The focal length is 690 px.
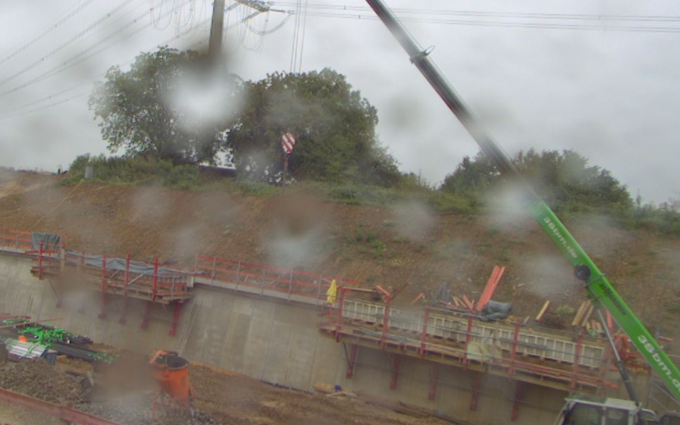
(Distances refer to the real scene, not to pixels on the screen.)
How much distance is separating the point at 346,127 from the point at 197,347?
40.5 metres

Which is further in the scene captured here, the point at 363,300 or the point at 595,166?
the point at 595,166

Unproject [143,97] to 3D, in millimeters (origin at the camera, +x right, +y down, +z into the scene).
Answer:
(-19795, -11194, 67973)

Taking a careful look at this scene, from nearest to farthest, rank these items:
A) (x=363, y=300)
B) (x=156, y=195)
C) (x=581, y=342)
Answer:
(x=581, y=342) < (x=363, y=300) < (x=156, y=195)

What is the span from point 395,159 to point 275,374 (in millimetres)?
39424

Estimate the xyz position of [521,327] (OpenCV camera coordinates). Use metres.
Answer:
(6.60, 4.15, 27.07)

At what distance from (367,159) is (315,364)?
3914 cm

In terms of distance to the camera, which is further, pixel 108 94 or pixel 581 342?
pixel 108 94

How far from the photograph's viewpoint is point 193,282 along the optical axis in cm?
3640

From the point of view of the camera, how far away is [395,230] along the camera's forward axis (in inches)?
1641

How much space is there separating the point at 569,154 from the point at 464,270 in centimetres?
3275

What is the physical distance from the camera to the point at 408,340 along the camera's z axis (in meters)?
29.4

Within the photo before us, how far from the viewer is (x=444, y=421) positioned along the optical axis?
1020 inches

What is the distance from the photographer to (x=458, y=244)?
128 ft

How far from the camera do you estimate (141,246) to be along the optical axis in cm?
4440

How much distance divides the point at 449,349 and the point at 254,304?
10.8 m

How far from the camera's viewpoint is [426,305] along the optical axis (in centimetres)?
3418

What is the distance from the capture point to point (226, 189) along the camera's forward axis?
169 ft

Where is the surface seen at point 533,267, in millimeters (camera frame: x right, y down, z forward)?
(9391, 2677, 36210)

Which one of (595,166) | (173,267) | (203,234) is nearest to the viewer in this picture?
(173,267)

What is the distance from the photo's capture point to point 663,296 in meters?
32.9

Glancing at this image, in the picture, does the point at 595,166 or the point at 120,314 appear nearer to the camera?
the point at 120,314

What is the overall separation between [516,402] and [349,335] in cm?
730
